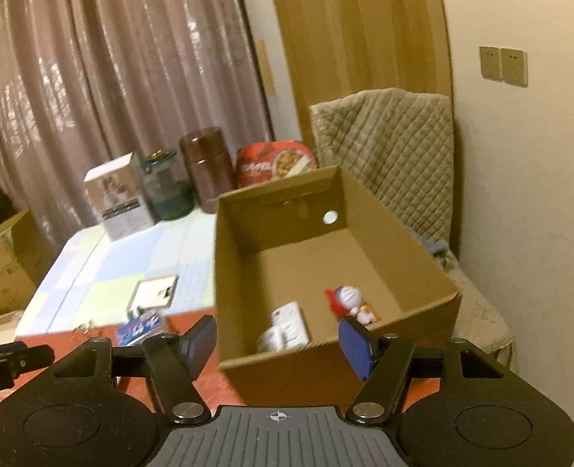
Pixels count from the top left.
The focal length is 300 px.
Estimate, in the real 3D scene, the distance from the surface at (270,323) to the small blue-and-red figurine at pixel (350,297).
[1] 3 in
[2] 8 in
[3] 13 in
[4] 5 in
4
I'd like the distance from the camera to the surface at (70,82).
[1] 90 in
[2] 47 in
2
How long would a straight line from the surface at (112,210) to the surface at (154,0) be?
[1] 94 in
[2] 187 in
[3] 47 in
3
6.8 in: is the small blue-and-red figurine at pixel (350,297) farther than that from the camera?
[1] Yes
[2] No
1
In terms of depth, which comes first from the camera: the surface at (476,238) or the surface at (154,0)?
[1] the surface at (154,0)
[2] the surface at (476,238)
2
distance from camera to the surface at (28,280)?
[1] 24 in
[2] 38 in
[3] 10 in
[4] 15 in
2
